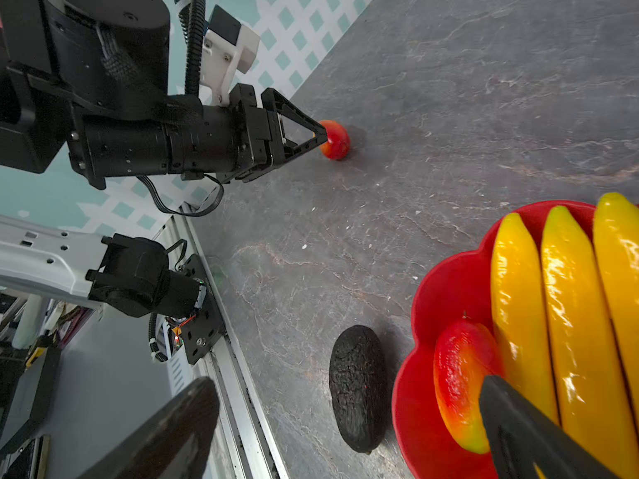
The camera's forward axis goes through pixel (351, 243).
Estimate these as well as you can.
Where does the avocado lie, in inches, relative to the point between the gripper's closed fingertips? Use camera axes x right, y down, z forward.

[0.4, 2.2, 5.5]

